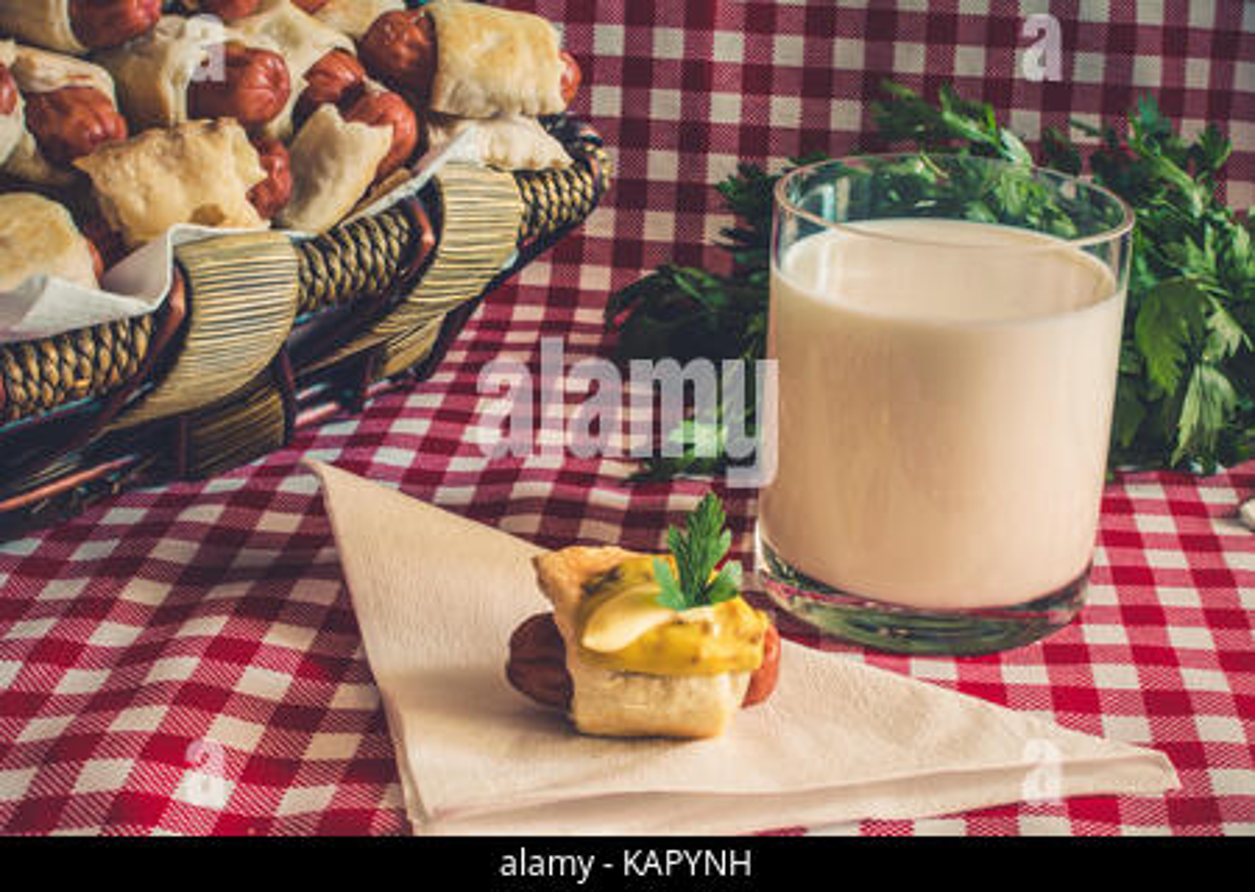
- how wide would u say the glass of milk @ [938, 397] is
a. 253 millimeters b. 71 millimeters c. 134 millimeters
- b
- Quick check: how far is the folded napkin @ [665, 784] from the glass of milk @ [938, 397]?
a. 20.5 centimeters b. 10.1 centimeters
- b
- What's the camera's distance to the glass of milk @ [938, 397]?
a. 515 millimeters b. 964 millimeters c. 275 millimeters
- a
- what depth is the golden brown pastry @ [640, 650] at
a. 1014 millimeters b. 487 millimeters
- b
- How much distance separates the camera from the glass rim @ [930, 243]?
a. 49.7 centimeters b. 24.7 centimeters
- a
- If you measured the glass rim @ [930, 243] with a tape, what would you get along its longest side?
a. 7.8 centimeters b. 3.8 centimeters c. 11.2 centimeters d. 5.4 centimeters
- a
